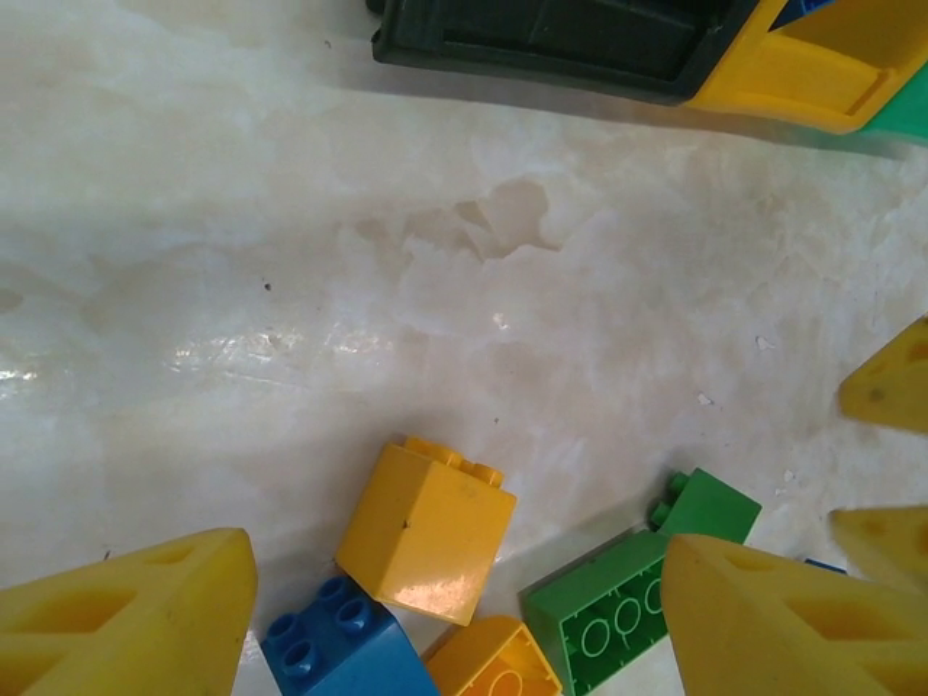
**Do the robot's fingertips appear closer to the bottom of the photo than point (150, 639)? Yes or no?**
No

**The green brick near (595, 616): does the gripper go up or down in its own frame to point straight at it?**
Down

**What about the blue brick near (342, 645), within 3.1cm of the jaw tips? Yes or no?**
No

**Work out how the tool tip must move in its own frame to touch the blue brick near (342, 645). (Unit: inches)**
Left by 1.2in / down by 2.3in / forward by 1.1in

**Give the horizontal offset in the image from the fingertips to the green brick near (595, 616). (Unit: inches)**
Right by 1.9in

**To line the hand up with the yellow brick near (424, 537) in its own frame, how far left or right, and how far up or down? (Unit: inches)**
Left by 0.4in / down by 1.5in

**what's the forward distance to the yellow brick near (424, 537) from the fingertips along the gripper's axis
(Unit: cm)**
4.4cm

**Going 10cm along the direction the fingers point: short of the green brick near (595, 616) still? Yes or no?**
No

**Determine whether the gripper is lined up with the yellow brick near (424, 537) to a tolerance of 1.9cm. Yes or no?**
No

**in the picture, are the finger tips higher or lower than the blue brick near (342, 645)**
Higher

